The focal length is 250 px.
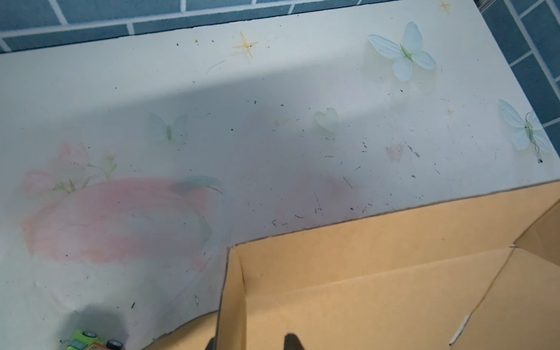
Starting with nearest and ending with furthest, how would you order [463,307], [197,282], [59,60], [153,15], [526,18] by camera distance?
[463,307] → [197,282] → [59,60] → [153,15] → [526,18]

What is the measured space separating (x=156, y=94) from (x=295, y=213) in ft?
0.660

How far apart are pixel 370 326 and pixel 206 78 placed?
0.943 feet

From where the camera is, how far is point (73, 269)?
19.6cm

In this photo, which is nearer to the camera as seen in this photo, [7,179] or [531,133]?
[7,179]

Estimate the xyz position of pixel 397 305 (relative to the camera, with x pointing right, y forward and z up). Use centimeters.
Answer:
(8.0, 17.3, -8.4)

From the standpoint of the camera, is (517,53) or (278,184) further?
(517,53)

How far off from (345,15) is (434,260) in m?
0.368

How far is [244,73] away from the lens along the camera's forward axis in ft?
1.052

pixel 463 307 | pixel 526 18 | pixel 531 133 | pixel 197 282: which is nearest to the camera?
pixel 463 307

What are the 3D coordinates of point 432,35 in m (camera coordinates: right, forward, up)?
(0.244, 0.463, 0.209)

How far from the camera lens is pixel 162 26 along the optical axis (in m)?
0.307

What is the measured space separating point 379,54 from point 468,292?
33.0 cm

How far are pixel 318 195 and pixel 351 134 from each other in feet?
0.322

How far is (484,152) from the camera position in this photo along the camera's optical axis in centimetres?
42.0

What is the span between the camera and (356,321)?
0.167m

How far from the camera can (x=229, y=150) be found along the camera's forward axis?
0.925 feet

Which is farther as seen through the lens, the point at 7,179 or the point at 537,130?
the point at 537,130

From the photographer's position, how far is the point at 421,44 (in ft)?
1.468

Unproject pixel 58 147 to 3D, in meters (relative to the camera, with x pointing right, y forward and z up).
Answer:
(-0.218, 0.224, 0.026)

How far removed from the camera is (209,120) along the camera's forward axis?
28.5cm

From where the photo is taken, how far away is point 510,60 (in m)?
0.570

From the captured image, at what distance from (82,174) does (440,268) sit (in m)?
0.307
